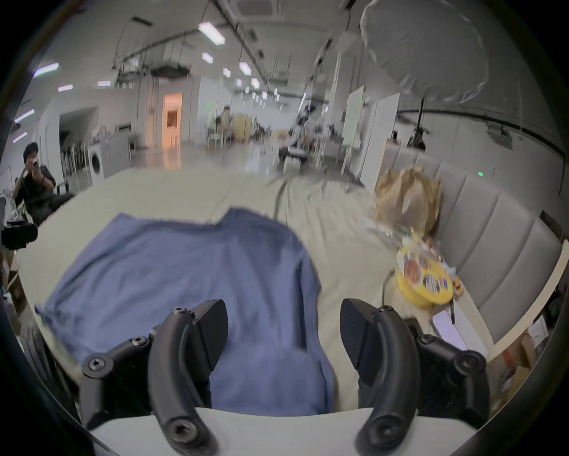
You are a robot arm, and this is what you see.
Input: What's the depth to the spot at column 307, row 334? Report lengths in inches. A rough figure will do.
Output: 10in.
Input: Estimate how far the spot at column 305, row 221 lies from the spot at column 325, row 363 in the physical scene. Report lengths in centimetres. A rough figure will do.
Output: 43cm.
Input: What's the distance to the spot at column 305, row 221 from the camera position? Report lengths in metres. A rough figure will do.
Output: 0.56m.
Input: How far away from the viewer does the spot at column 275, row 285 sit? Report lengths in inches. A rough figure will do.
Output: 13in.
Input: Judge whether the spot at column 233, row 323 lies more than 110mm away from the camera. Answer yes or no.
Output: Yes.
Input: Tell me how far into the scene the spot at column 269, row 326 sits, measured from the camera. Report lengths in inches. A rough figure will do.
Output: 10in.
